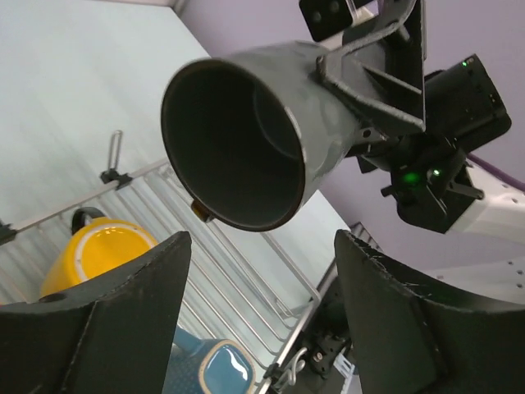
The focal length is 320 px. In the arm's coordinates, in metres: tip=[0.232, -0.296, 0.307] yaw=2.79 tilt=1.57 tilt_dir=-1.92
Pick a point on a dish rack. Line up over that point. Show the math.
Dish rack: pixel (241, 304)
Where the gripper would land: (92, 362)
Error right in the picture ≈ 0.183 m
Error up in the picture ≈ 0.107 m
Picture right, in the arm's axes = (cos(yaw), sin(yaw)) = (cos(2.79), sin(2.79)) = (-0.939, 0.344)
Picture up, in the arm's axes = (-sin(yaw), cos(yaw)) = (-0.344, -0.939)
Move = error right × picture right + error up × picture up = 0.183 × (-0.939, 0.344) + 0.107 × (-0.344, -0.939) = (-0.209, -0.038) m
Target = tip + move = (0.232, -0.296) + (-0.209, -0.038) = (0.023, -0.334) m
Length of the move = √((-0.209)² + (-0.038)²) = 0.212 m
Lined up before the move (within 0.02 m)? 0.212 ≥ 0.02, so no
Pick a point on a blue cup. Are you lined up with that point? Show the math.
Blue cup: pixel (208, 365)
Where the gripper would land: (92, 362)
Error right in the picture ≈ 0.061 m
Error up in the picture ≈ -0.019 m
Picture right, in the arm's axes = (cos(yaw), sin(yaw)) = (cos(2.79), sin(2.79)) = (-0.939, 0.344)
Picture up, in the arm's axes = (-sin(yaw), cos(yaw)) = (-0.344, -0.939)
Move = error right × picture right + error up × picture up = 0.061 × (-0.939, 0.344) + (-0.019) × (-0.344, -0.939) = (-0.051, 0.039) m
Target = tip + move = (0.232, -0.296) + (-0.051, 0.039) = (0.181, -0.257) m
Length of the move = √((-0.051)² + 0.039²) = 0.064 m
Lined up (within 0.02 m)? 0.064 ≥ 0.02, so no
